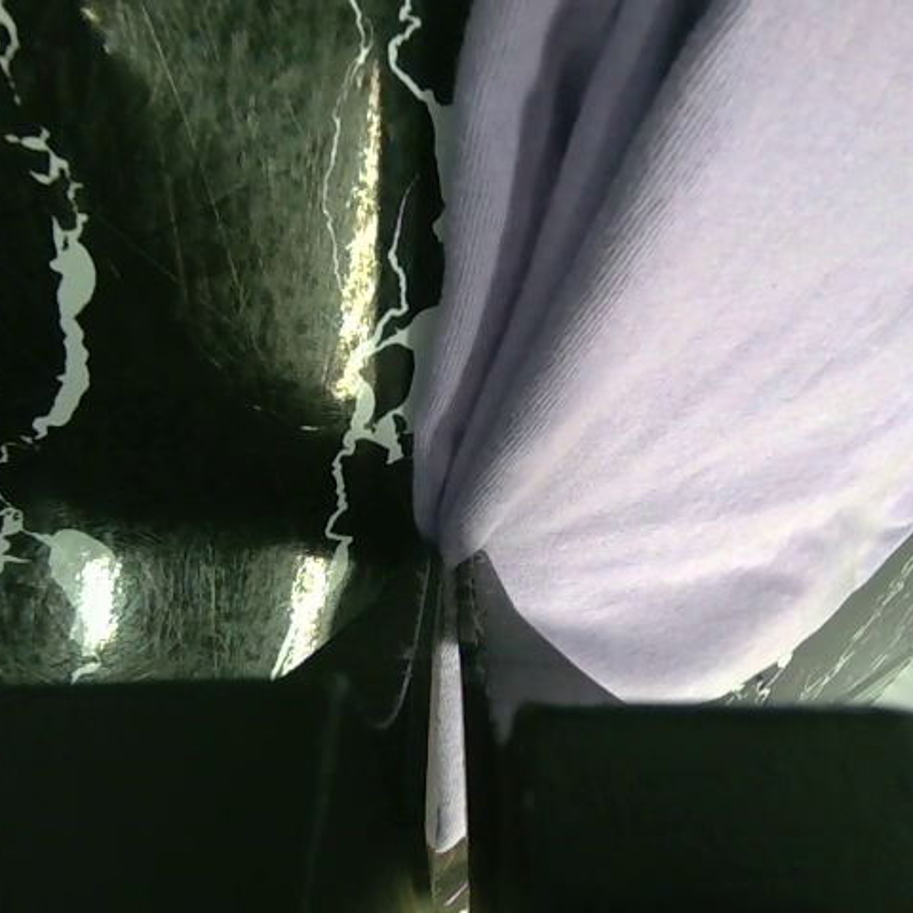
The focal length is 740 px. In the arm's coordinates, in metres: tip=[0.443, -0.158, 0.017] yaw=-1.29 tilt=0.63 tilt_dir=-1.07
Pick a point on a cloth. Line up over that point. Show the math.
Cloth: pixel (756, 293)
Going straight down, the gripper lands at: (436, 543)
Gap right in the image ≈ 0.056 m
Gap up in the image ≈ 0.049 m
Image right, in the arm's axes = (cos(yaw), sin(yaw)) = (cos(-1.29), sin(-1.29)) = (0.277, -0.961)
Image up, in the arm's axes = (-sin(yaw), cos(yaw)) = (0.961, 0.277)
Move = gap right · image right + gap up · image up = 0.056 · (0.277, -0.961) + 0.049 · (0.961, 0.277) = (0.063, -0.040) m
New position = tip + move = (0.443, -0.158) + (0.063, -0.040) = (0.506, -0.198) m
Distance to move = √(0.063² + (-0.040)²) = 0.075 m
Lined up to begin with (within 0.02 m)? 0.075 ≥ 0.02, so no
